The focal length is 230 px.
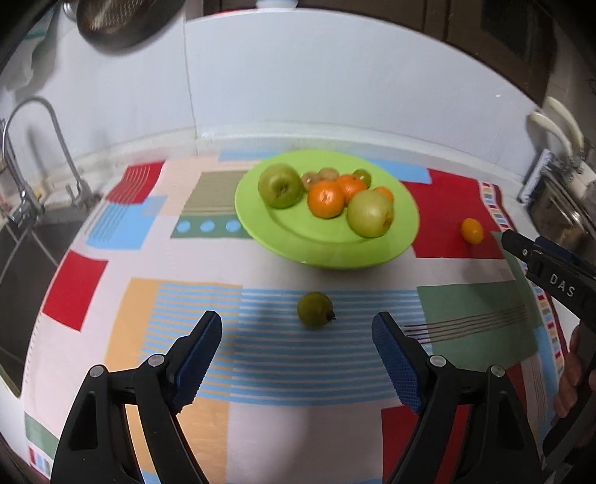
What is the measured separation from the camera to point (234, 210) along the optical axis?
0.881 ft

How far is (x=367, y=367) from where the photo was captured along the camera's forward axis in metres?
0.156

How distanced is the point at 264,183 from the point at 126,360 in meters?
0.223

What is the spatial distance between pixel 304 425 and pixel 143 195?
1.163 ft

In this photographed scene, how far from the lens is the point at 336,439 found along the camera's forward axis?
0.117 meters

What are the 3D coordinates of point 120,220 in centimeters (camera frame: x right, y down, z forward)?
(-24.8, -3.4, 25.4)

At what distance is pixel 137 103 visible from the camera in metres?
0.264

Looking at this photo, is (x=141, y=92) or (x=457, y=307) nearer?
(x=457, y=307)

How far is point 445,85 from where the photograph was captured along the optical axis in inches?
9.73

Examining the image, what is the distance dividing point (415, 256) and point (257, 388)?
20.6 centimetres

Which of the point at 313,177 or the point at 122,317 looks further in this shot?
the point at 313,177

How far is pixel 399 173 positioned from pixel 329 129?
13.1 centimetres

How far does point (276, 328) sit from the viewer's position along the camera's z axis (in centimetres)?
17.6

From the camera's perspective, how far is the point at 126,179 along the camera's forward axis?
1.015ft

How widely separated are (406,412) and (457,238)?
0.228 metres

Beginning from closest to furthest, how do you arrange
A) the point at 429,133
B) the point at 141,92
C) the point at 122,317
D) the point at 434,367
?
the point at 434,367 < the point at 122,317 < the point at 141,92 < the point at 429,133

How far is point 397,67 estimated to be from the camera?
0.243 m

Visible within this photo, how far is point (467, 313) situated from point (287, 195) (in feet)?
0.766

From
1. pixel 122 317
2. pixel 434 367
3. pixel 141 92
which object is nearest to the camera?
pixel 434 367

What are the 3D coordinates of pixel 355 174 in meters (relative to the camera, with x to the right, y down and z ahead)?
(0.076, -0.089, 0.287)

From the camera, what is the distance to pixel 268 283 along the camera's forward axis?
0.204m

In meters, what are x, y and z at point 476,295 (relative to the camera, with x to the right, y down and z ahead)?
(0.203, 0.058, 0.201)

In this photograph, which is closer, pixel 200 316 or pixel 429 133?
pixel 200 316
